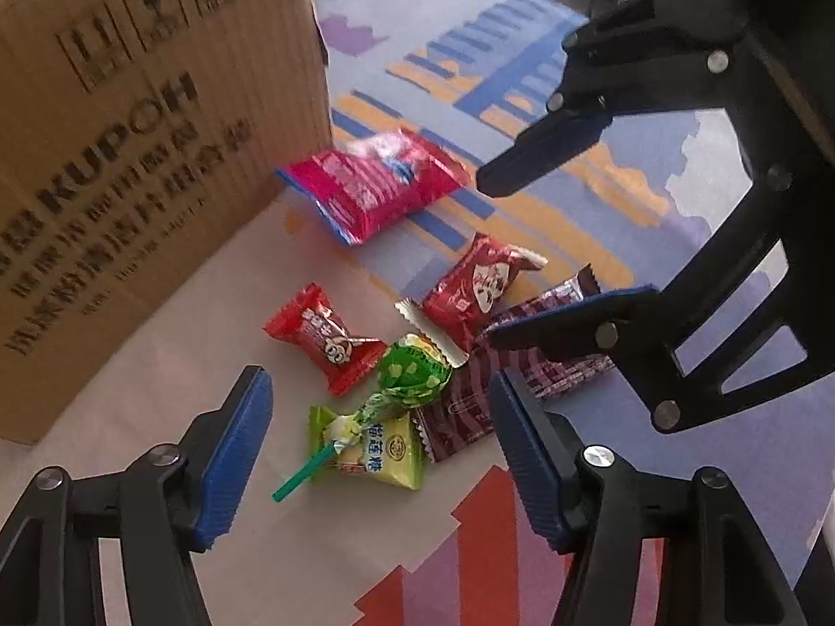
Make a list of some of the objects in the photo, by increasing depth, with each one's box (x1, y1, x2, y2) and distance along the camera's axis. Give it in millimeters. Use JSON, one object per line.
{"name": "green lollipop", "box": [377, 334, 453, 408], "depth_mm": 135}
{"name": "yellow-green candy packet", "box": [309, 406, 425, 490], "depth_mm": 138}
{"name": "dark red snack packet", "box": [413, 265, 613, 462], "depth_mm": 147}
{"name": "dark red snack packet", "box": [420, 233, 547, 353], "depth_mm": 150}
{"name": "dark red snack packet", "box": [264, 283, 387, 396], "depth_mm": 158}
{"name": "dark red snack packet", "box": [278, 130, 470, 244], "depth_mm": 173}

